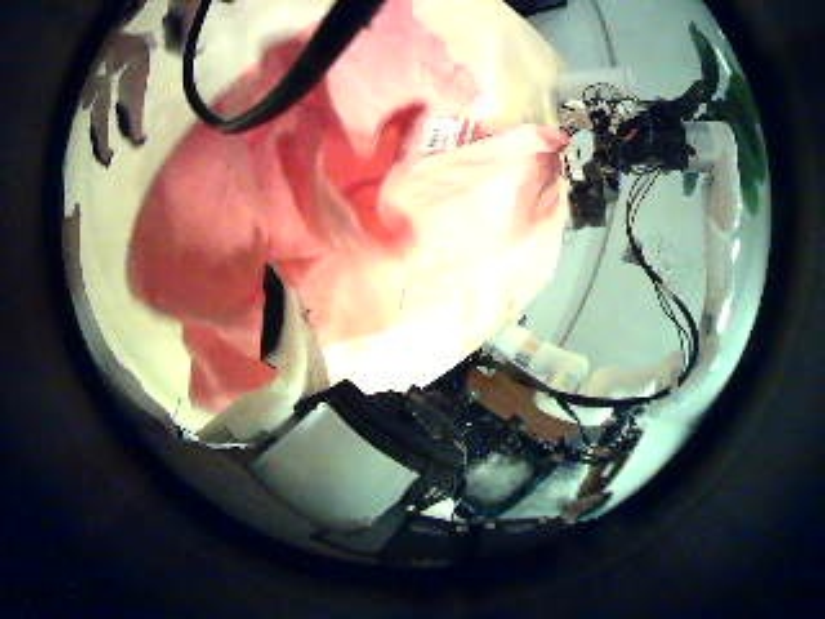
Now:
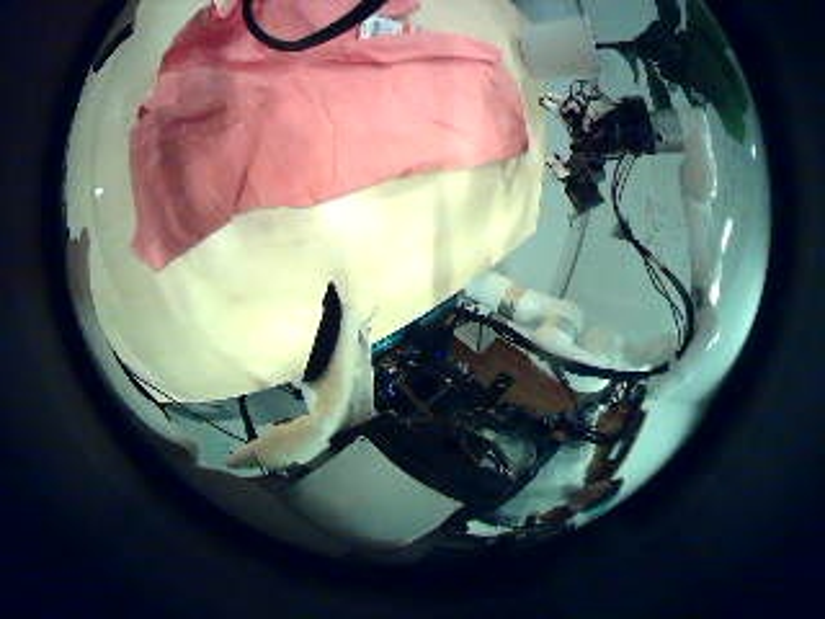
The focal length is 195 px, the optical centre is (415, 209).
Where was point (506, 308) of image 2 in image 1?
[522, 357]
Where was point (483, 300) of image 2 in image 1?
[502, 349]
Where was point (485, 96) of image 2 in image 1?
[529, 179]
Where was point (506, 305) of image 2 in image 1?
[523, 355]
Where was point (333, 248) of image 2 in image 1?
[385, 346]
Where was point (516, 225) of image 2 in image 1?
[538, 276]
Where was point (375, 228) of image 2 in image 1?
[421, 323]
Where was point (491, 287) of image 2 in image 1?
[510, 339]
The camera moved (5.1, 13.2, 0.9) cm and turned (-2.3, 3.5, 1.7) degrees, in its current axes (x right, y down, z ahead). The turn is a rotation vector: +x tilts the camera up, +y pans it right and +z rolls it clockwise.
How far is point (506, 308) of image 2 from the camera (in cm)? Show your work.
Same point in image 1: (522, 357)
Lens distortion: too large to triangulate
Depth ≈ 41.7 cm
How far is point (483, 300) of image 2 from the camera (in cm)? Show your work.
Same point in image 1: (502, 349)
Lens distortion: too large to triangulate
Depth ≈ 47.0 cm
